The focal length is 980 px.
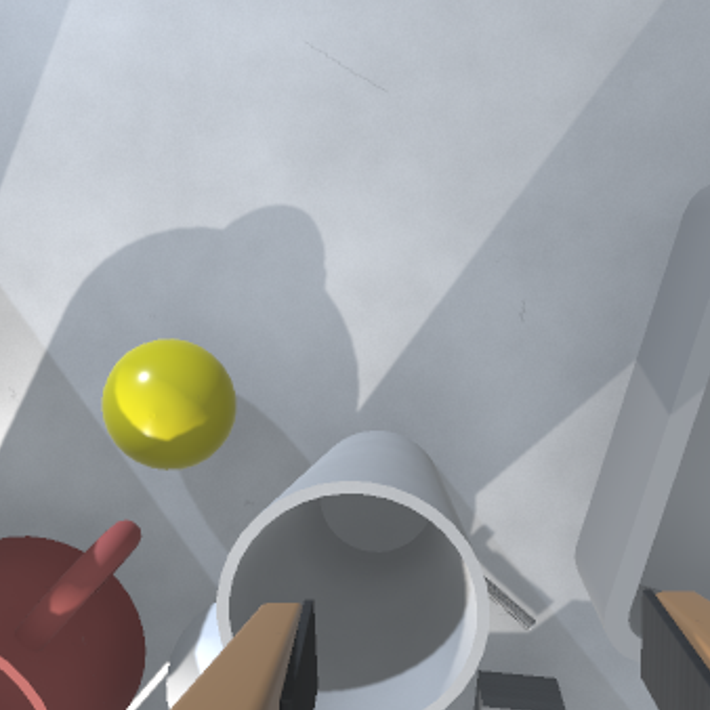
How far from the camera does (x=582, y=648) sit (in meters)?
0.345

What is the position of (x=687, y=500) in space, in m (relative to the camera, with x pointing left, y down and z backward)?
(-0.115, 0.050, -0.333)

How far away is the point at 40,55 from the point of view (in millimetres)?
336

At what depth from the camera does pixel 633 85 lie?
32.2cm

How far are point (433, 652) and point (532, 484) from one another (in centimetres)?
10.0

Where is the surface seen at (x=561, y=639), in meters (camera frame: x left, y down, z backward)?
(-0.075, 0.102, -0.345)

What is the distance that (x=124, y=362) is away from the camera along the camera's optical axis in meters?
0.312

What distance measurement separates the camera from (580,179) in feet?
1.072

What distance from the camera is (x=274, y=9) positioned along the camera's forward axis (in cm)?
32.8

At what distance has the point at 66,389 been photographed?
348mm

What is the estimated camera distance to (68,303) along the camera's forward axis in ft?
1.130
